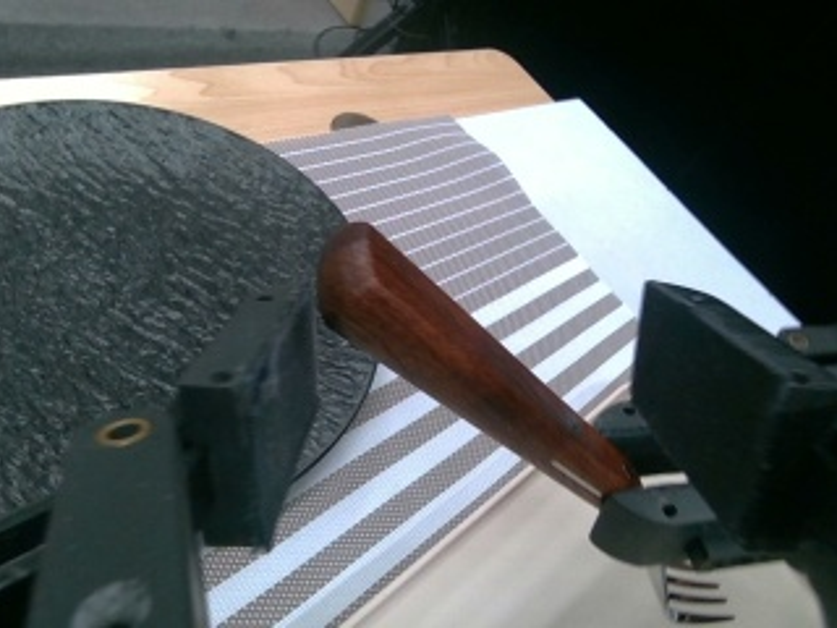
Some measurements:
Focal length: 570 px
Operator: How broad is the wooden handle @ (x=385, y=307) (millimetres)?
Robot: 16 mm
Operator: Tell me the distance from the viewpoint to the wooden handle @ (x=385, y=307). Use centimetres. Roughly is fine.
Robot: 8 cm
